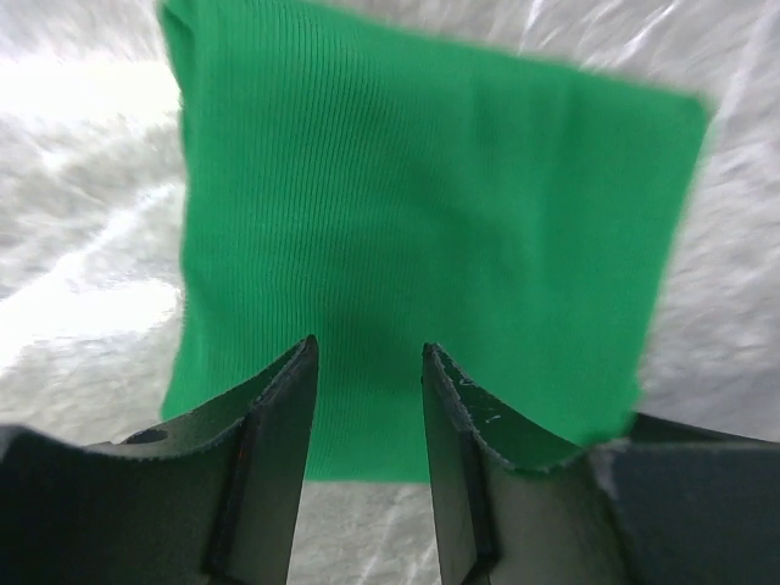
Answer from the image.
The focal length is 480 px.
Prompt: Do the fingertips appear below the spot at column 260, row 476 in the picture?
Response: No.

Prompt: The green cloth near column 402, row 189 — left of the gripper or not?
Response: No.

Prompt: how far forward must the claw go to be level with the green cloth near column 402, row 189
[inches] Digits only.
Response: 2.3

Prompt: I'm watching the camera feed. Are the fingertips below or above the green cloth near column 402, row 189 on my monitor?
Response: Below.

